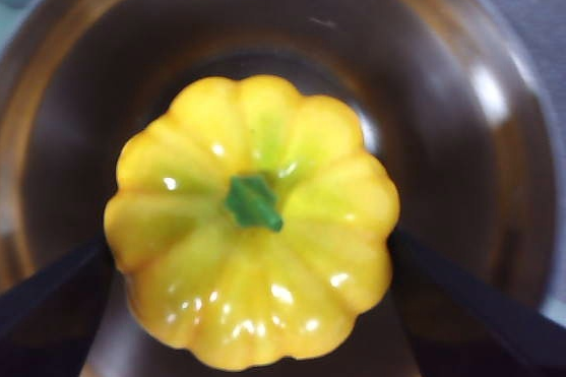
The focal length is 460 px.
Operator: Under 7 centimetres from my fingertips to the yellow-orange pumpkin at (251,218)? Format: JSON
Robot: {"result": true}
